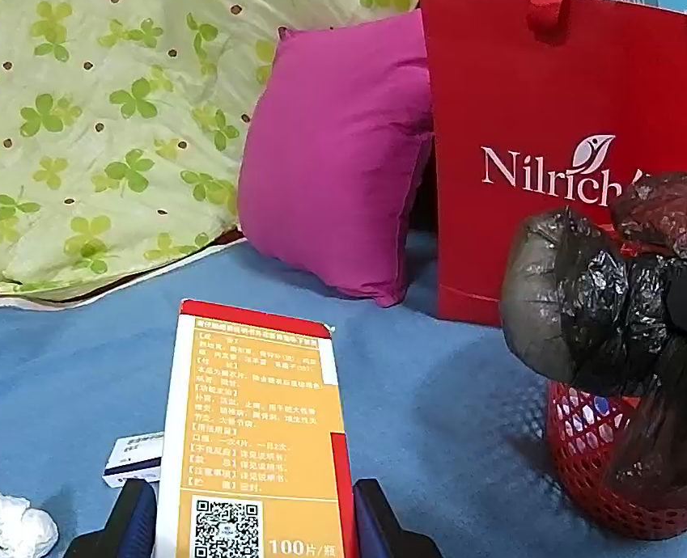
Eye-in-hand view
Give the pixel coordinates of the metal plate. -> Metal plate not found.
Does the photo show a red paper bag? True or false? -> True.
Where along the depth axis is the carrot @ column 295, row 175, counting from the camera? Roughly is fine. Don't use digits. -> Carrot not visible.
Locate the clover quilt with one point. -> column 54, row 52
does the white tissue wad exceed 60 centimetres in distance from the camera
True or false? -> False.
